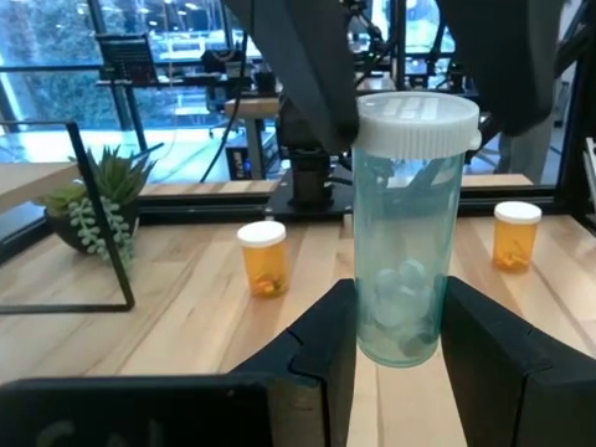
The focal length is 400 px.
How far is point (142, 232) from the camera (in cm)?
55.1
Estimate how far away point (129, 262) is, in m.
0.464
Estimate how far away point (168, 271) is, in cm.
45.2
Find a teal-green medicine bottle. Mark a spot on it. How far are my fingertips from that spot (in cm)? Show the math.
Where the fingertips would meet: at (395, 297), depth ≈ 11.0 cm
Teal-green medicine bottle: at (406, 236), depth ≈ 8.4 cm
Ahead = object depth - fingertip depth = 8.4 - 11.0 = -2.6 cm
Right of the fingertips ≈ 0.0 cm
Down from the fingertips ≈ -1.7 cm
Straight-line distance = √(ahead² + right² + down²) = √((-2.6)² + 0.0² + (-1.7)²) = 3.1 cm
